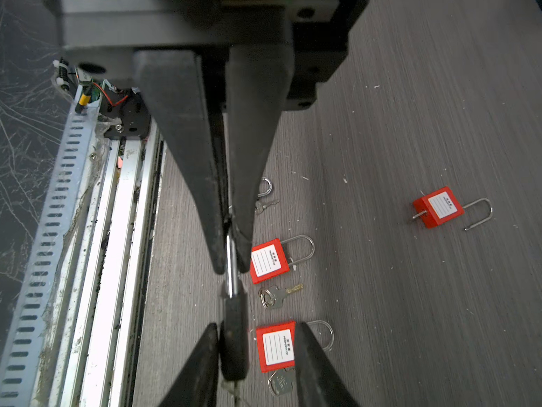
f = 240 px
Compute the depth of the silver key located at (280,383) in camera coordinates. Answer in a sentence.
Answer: Looking through the camera, the silver key located at (280,383) is about 25.6 centimetres away.
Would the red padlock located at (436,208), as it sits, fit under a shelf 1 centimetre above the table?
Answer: no
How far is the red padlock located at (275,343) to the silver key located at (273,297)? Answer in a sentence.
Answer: The direct distance between the red padlock located at (275,343) and the silver key located at (273,297) works out to 4.6 centimetres.
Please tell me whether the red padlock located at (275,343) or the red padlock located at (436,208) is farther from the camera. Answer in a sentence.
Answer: Checking the red padlock located at (275,343) against the red padlock located at (436,208), the farther from the camera turns out to be the red padlock located at (436,208).
